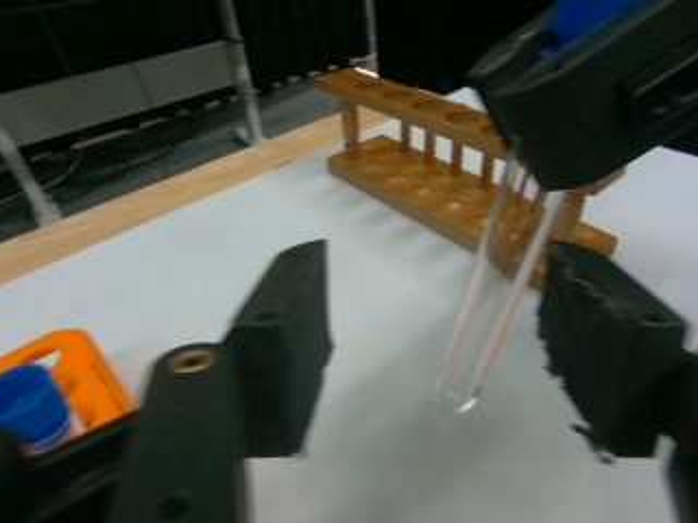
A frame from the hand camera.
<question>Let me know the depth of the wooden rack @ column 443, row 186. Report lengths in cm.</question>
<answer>37.4 cm.</answer>
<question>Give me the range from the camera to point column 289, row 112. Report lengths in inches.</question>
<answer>83.9 in.</answer>
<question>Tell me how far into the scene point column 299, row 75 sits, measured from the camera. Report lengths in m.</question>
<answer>2.408 m.</answer>
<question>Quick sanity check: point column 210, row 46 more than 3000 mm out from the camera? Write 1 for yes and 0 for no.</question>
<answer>0</answer>
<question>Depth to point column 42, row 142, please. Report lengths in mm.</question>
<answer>1860 mm.</answer>
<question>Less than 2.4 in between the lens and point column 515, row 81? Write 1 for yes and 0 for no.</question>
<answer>0</answer>
